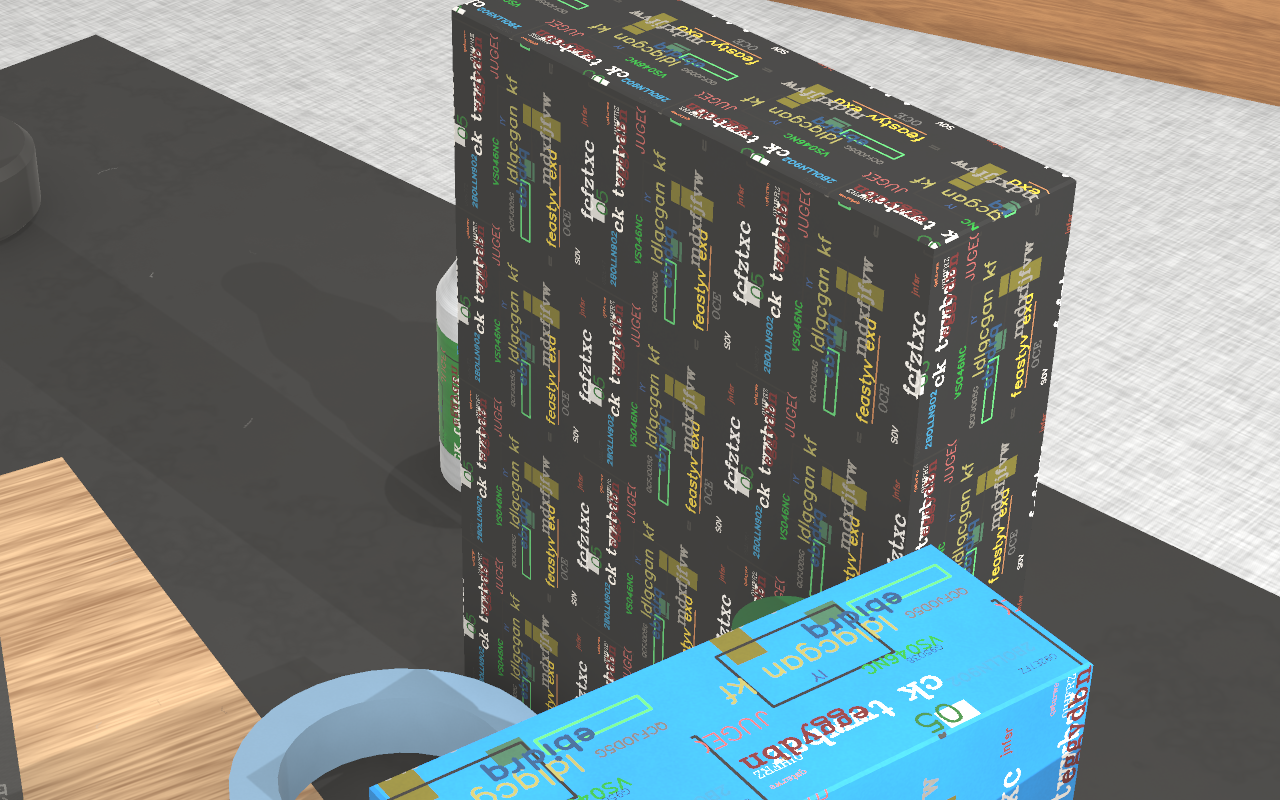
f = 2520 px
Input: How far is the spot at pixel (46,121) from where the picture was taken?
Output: The spot at pixel (46,121) sits 1251 millimeters from the camera.
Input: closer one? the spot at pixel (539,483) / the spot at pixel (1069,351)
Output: In the comparison between the spot at pixel (539,483) and the spot at pixel (1069,351), the closer to the camera is the spot at pixel (539,483).
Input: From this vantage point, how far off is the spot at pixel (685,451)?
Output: Seen from the camera, the spot at pixel (685,451) lies at a depth of 737 millimeters.
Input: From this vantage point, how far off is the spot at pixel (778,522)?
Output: The distance between the lens and the spot at pixel (778,522) is 716 millimeters.
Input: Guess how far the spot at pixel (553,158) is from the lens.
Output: The camera is separated from the spot at pixel (553,158) by 734 millimeters.
